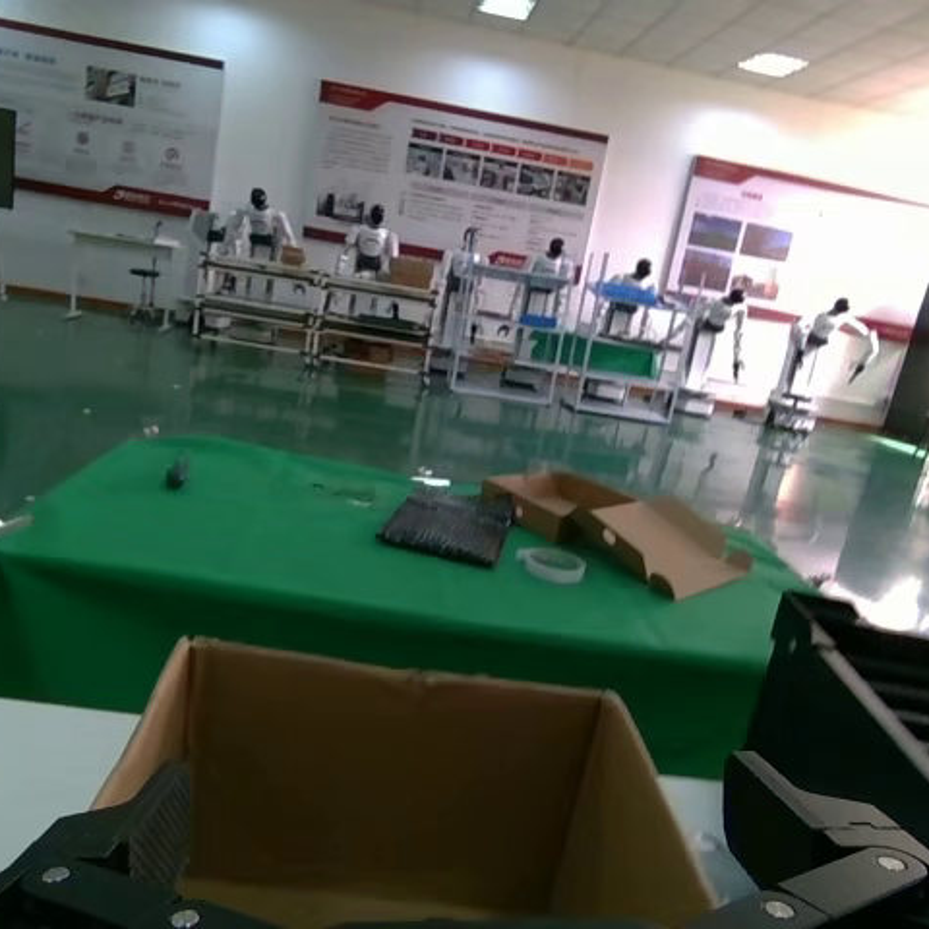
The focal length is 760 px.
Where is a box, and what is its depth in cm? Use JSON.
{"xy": [362, 792], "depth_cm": 43.2}
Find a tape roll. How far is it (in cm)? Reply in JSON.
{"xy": [550, 566], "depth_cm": 109.0}
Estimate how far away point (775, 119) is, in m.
7.522
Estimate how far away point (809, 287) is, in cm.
739.4
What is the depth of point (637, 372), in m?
6.785
